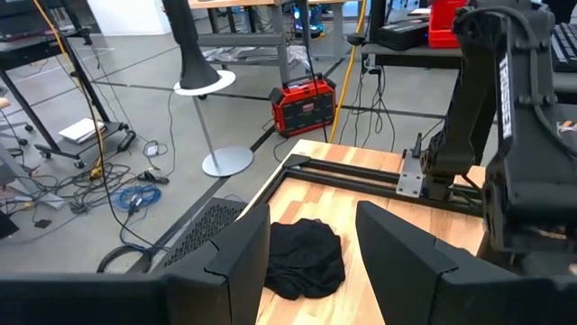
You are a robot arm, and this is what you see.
Using the gripper's own axes, the move from the fingertips to the white label seen at (503, 66) is 21.8 centimetres right, 4.9 centimetres up and 23.4 centimetres forward.
